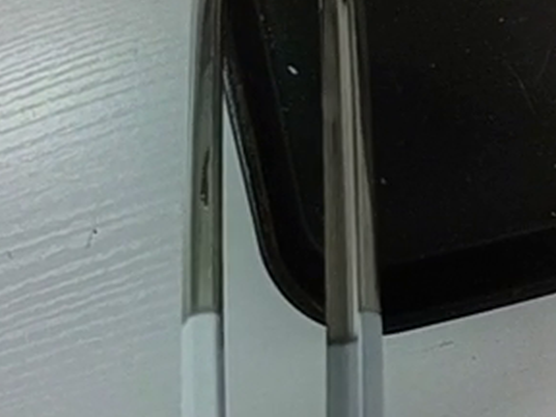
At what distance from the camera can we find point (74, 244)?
218 mm

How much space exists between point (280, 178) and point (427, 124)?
2.07 inches

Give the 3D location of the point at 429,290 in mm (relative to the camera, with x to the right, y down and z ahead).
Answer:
(51, 27, 217)

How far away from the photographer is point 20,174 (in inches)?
8.28

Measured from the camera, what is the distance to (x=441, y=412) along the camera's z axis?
24.9cm

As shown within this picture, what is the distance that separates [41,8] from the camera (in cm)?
19.6

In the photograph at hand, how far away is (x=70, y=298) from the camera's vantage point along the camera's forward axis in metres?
0.223

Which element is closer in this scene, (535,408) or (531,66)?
(531,66)

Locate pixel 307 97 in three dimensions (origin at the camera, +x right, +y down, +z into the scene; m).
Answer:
(0.010, -0.036, 0.211)

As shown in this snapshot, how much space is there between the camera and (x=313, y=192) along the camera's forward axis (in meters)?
0.219

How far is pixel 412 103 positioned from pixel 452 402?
0.389ft

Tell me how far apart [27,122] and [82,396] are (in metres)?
0.103

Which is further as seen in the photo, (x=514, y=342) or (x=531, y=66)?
(x=514, y=342)

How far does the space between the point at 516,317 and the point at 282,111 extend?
119 mm

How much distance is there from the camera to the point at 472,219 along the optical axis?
0.744 ft

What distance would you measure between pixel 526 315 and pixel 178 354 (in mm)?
132

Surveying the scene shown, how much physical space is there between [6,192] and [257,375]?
11.0 cm

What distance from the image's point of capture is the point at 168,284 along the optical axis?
8.87 inches

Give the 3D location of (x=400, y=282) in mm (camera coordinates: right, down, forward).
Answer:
(42, 25, 222)

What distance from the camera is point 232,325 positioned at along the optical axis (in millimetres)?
231
